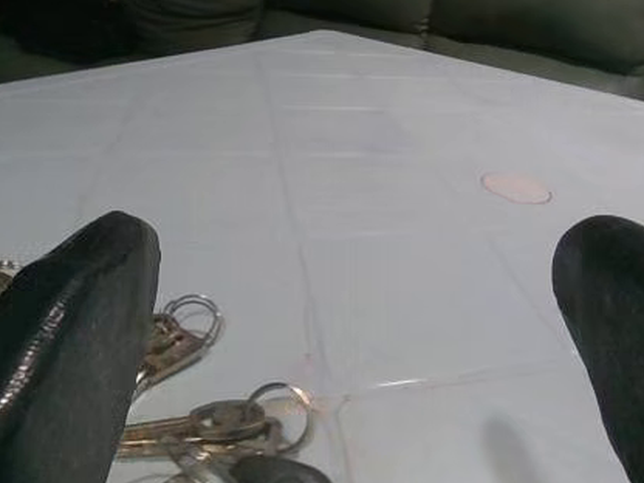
1. the depth at the surface at (x=454, y=164)? Round it. Tell me briefly.
That's 18 inches.
2. Estimate the depth separation of the surface at (x=520, y=259) relative to the surface at (x=601, y=302). Round it. Tell me briefly.
by 10 inches
3. Is the surface at (x=353, y=92) nearer to the point the photo was taken from than the surface at (x=576, y=321)?
no
